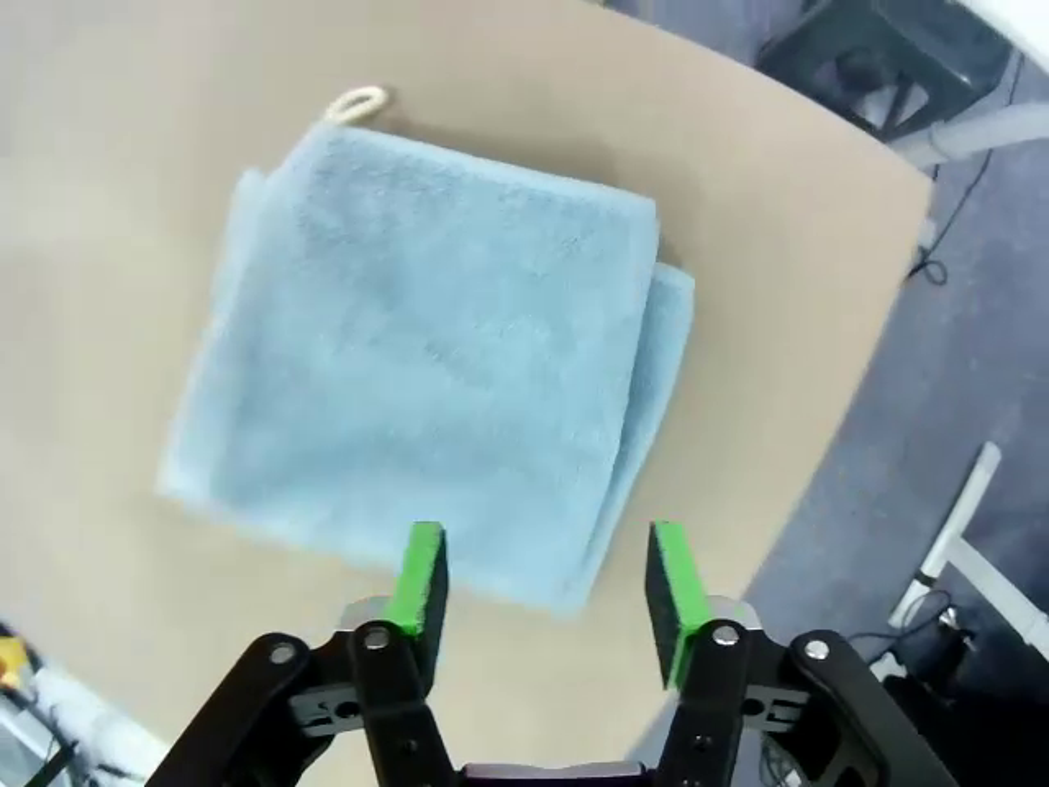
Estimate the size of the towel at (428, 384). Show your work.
True size: about 17.6 cm
Edge pixels: (380, 564), (488, 161)
Apparent size = sqrt((488 - 380)^2 + (564 - 161)^2) = 417 px
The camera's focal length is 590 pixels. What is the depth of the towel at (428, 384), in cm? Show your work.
Depth = focal length * true size / apparent size = 590 * 17.6 / 417 = 24.9 cm
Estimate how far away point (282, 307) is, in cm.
23.1
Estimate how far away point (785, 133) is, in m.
0.234
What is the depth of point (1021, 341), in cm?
103.8
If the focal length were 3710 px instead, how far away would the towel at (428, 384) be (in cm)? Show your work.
Depth = focal length * true size / apparent size = 3710 * 17.6 / 417 = 156.6 cm
